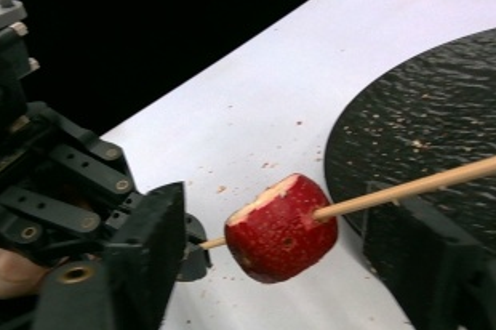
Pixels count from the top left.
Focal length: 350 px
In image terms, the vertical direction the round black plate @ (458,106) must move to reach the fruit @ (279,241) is down.
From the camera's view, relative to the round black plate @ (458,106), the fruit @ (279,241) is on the left.
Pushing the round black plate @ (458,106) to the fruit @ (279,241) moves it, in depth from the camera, closer
